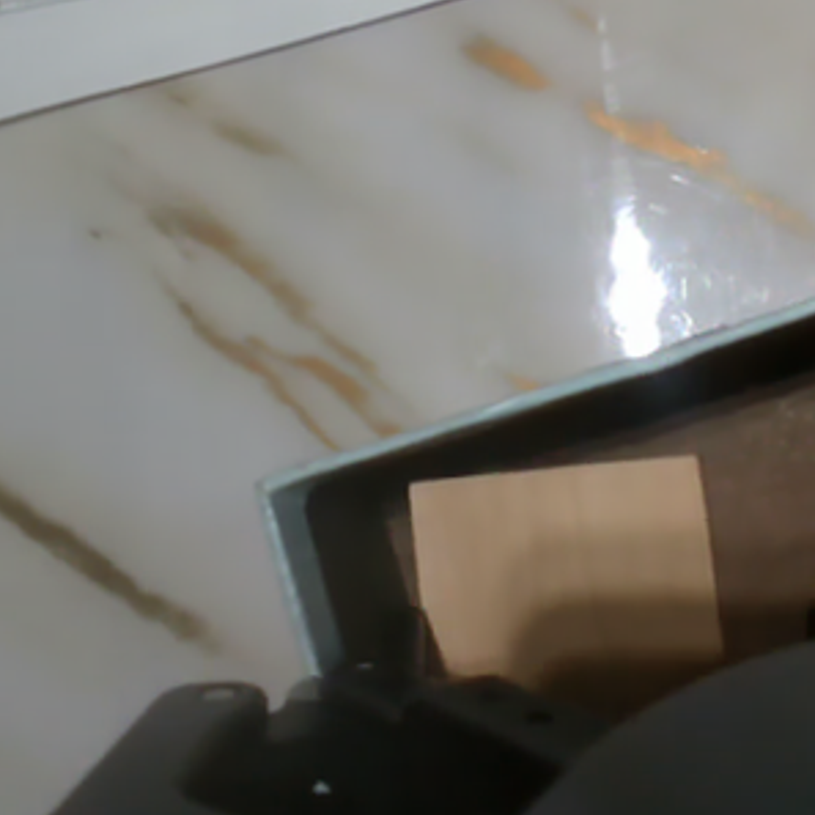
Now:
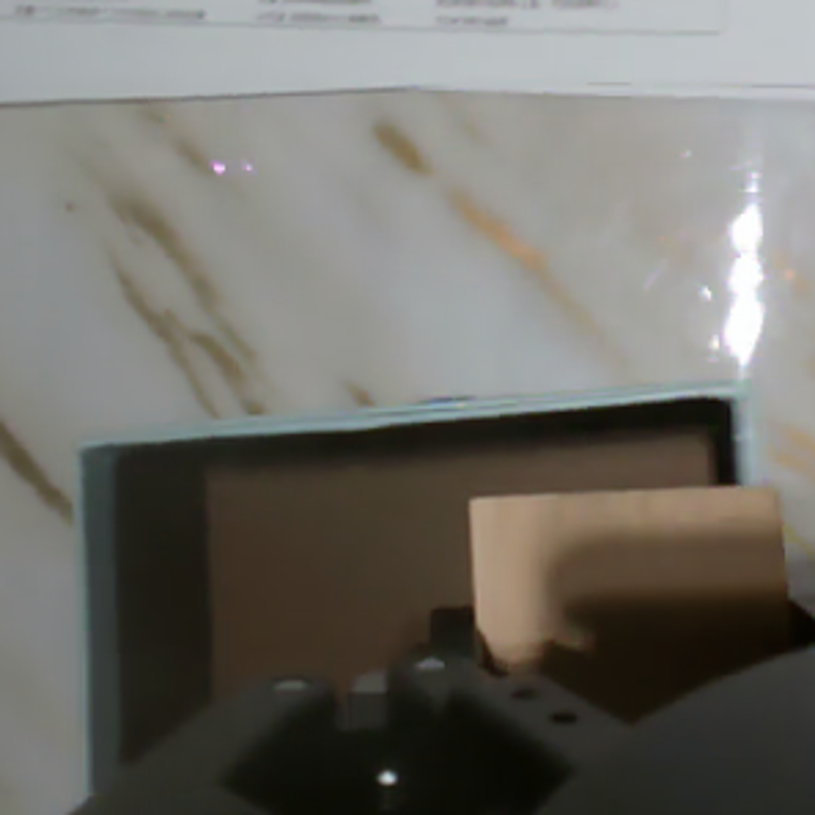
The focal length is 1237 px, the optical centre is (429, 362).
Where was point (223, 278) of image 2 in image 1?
[310, 277]
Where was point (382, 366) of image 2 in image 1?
[541, 339]
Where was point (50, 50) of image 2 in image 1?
[30, 47]
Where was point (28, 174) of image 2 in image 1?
[33, 205]
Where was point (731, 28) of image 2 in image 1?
out of view
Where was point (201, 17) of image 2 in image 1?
out of view
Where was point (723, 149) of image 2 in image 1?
out of view
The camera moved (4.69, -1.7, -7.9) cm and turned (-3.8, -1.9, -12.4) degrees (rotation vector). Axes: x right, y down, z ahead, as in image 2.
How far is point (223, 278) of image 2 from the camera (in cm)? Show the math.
Same point in image 1: (310, 277)
Lens distortion: small
Without the rotation = (310, 277) rotated by (3.8, 1.9, 12.4) degrees = (380, 176)
Disparity in x = 380 − 223 = 157 px
Pixels from centre = 380 − 429 = -49 px
Depth = (focal length × move right − pixels from centre × move ahead) ÷ disparity = (1237 × 4.69 − (-49) × (-7.9)) ÷ 157 = (5801.53 − 387.1) ÷ 157 = 5414.43 ÷ 157 = 34.5 cm
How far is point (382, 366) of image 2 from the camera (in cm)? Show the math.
Same point in image 1: (541, 339)
Lens distortion: small
Without the rotation = (541, 339) rotated by (3.8, 1.9, 12.4) degrees = (594, 286)
Disparity in x = 594 − 382 = 212 px
Pixels from centre = 594 − 429 = 165 px
Depth = (focal length × move right − pixels from centre × move ahead) ÷ disparity = (1237 × 4.69 − 165 × (-7.9)) ÷ 212 = (5801.53 − (-1303.5)) ÷ 212 = 7105.03 ÷ 212 = 33.5 cm
